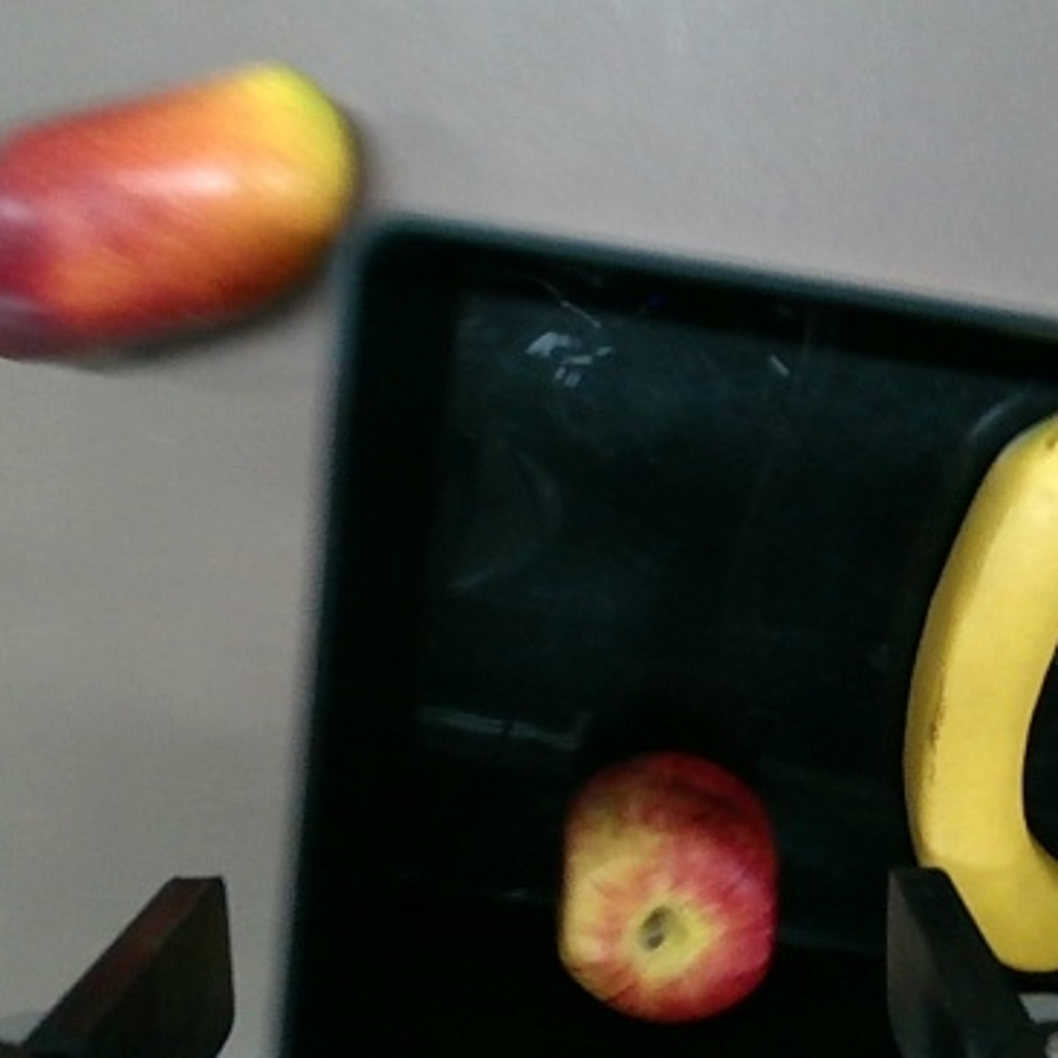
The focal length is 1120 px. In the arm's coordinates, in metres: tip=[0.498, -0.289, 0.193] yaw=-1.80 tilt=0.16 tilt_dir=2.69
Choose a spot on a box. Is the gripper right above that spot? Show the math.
Box: at (648, 498)
Going straight down, the gripper lands at: (625, 517)
Error right in the picture ≈ 0.008 m
Error up in the picture ≈ 0.006 m
Picture right, in the arm's axes = (cos(yaw), sin(yaw)) = (cos(-1.80), sin(-1.80)) = (-0.227, -0.974)
Picture up, in the arm's axes = (-sin(yaw), cos(yaw)) = (0.974, -0.227)
Move = error right * picture right + error up * picture up = 0.008 * (-0.227, -0.974) + 0.006 * (0.974, -0.227) = (0.004, -0.009) m
Target = tip + move = (0.498, -0.289) + (0.004, -0.009) = (0.502, -0.298) m
Length of the move = sqrt(0.004^2 + (-0.009)^2) = 0.010 m
Lined up (within 0.02 m)? 0.010 < 0.02, so yes
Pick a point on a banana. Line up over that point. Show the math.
Banana: at (1027, 542)
Going straight down, the gripper lands at: (625, 517)
Error right in the picture ≈ 0.118 m
Error up in the picture ≈ 0.001 m
Picture right, in the arm's axes = (cos(yaw), sin(yaw)) = (cos(-1.80), sin(-1.80)) = (-0.227, -0.974)
Picture up, in the arm's axes = (-sin(yaw), cos(yaw)) = (0.974, -0.227)
Move = error right * picture right + error up * picture up = 0.118 * (-0.227, -0.974) + 0.001 * (0.974, -0.227) = (-0.026, -0.115) m
Target = tip + move = (0.498, -0.289) + (-0.026, -0.115) = (0.472, -0.404) m
Length of the move = sqrt((-0.026)^2 + (-0.115)^2) = 0.118 m
Lined up before the move (within 0.02 m)? 0.118 >= 0.02, so no
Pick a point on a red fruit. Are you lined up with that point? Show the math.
Red fruit: at (669, 839)
Going straight down, the gripper lands at: (625, 517)
Error right in the picture ≈ 0.014 m
Error up in the picture ≈ -0.080 m
Picture right, in the arm's axes = (cos(yaw), sin(yaw)) = (cos(-1.80), sin(-1.80)) = (-0.227, -0.974)
Picture up, in the arm's axes = (-sin(yaw), cos(yaw)) = (0.974, -0.227)
Move = error right * picture right + error up * picture up = 0.014 * (-0.227, -0.974) + (-0.080) * (0.974, -0.227) = (-0.081, 0.005) m
Target = tip + move = (0.498, -0.289) + (-0.081, 0.005) = (0.417, -0.284) m
Length of the move = sqrt((-0.081)^2 + 0.005^2) = 0.081 m
Lined up (within 0.02 m)? 0.081 >= 0.02, so no
